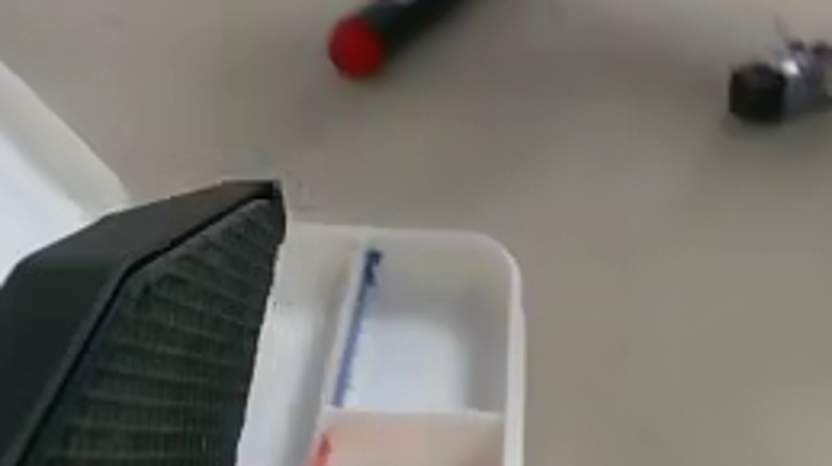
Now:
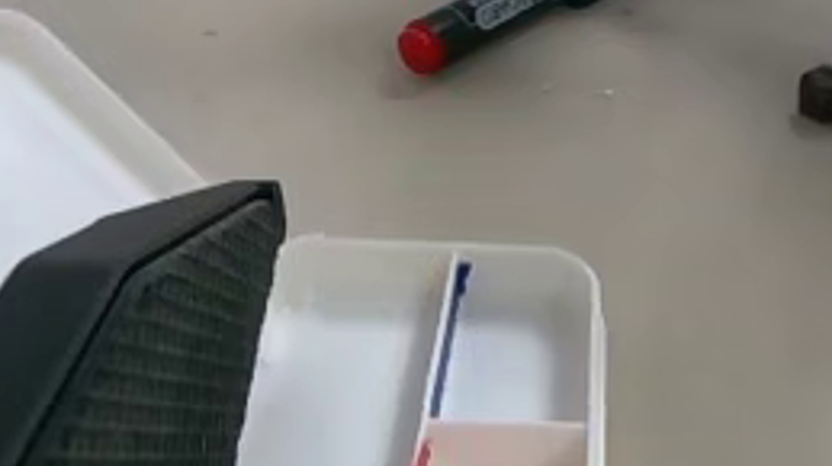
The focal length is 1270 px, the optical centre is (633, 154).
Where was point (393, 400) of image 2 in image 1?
[292, 390]
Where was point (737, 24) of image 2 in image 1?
[665, 26]
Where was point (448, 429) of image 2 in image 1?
[350, 419]
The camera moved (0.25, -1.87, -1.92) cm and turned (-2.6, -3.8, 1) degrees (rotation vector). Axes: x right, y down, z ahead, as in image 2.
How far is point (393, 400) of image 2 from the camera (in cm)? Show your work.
Match in image 1: (292, 390)
Lens distortion: small
Without the rotation = (292, 390) rotated by (2.6, 3.8, -1) degrees = (387, 333)
Shift in y = 333 - 400 = -67 px
Pixels from centre = 333 - 154 = 179 px
Depth = (focal length × move down - pixels from centre × move ahead) / shift = (1270 × (-1.87) - 179 × (-1.92)) / (-67) = (-2374.9 - (-343.68)) / (-67) = -2031.22 / (-67) = 30.3 cm
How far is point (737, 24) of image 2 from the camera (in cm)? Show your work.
Match in image 1: (665, 26)
Lens distortion: small
Without the rotation = (665, 26) rotated by (2.6, 3.8, -1) degrees = (747, -34)
Shift in y = -34 - 24 = -58 px
Pixels from centre = -34 - 154 = -188 px
Depth = (focal length × move down - pixels from centre × move ahead) / shift = (1270 × (-1.87) - (-188) × (-1.92)) / (-58) = (-2374.9 - 360.96) / (-58) = -2735.86 / (-58) = 47.2 cm
